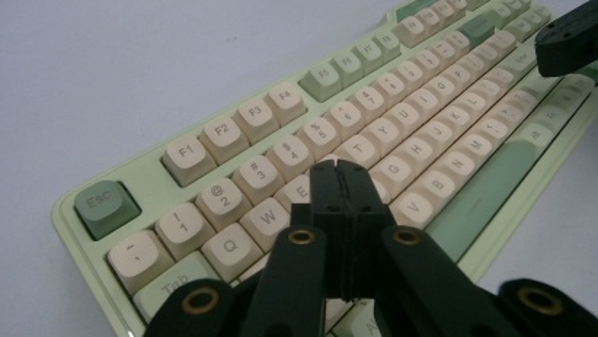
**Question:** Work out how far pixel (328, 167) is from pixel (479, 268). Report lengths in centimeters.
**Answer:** 8.9cm

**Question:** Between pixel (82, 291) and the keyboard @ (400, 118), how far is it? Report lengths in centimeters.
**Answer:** 17.4cm

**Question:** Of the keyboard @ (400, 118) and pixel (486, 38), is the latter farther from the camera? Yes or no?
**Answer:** Yes

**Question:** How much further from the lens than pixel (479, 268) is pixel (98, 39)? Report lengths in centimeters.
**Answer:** 10.7cm

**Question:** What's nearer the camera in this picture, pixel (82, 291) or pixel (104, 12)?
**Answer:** Pixel (82, 291)

